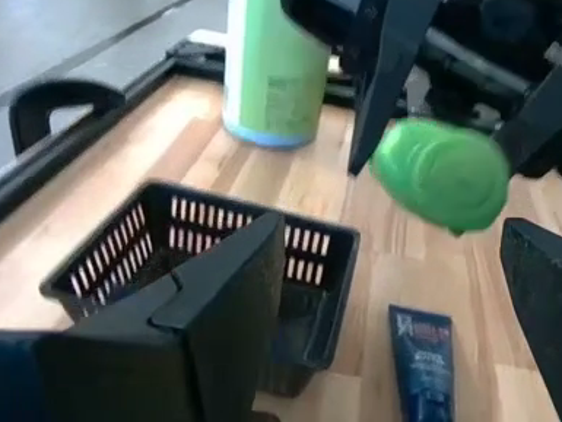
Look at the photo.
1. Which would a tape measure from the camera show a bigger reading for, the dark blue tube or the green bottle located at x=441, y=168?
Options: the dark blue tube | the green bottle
the dark blue tube
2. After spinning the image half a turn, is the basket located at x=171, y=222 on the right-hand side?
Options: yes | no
yes
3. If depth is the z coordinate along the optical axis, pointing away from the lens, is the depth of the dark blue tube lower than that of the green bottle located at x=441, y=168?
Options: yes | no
no
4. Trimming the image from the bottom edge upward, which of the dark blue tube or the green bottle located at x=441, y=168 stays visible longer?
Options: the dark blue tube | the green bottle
the green bottle
